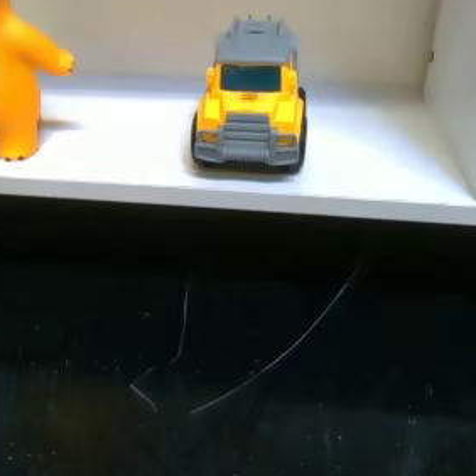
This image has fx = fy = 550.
- I need the width of the yellow truck at (247, 132). [metres] Leave out the unit.
= 0.053
- Guess how far the yellow truck at (247, 132) is from the lens. [metres] Leave out the unit.
= 0.286
